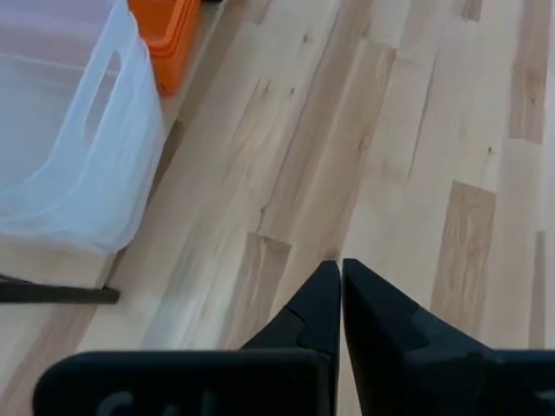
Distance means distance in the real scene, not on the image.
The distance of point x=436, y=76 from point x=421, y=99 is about 40 mm.
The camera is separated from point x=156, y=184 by 349 mm.
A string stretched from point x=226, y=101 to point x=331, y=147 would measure 117 mm.
